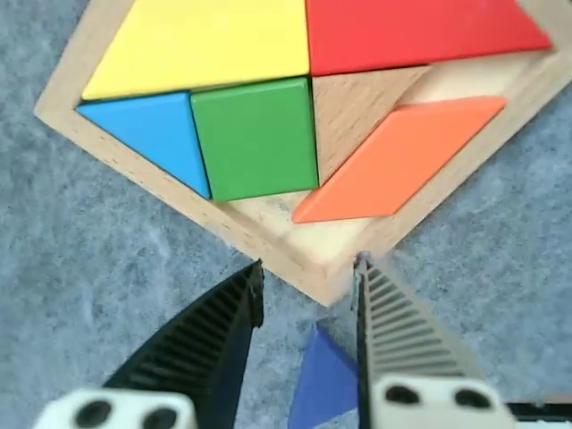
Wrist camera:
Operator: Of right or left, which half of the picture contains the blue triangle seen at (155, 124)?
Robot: Left
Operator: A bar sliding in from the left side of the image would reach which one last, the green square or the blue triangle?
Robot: The green square
